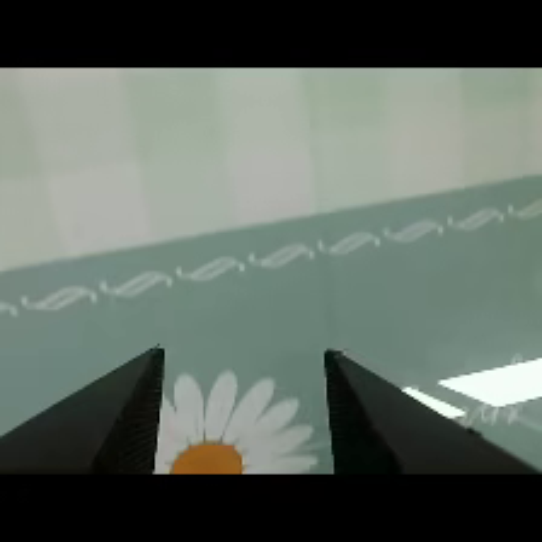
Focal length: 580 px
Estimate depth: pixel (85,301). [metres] 0.266 metres
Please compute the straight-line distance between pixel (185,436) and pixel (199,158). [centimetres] 13.9 centimetres
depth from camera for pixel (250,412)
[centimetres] 30.1 centimetres
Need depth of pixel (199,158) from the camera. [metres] 0.261 metres
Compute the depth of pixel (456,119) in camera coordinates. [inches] 11.2 inches
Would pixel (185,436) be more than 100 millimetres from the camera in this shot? yes
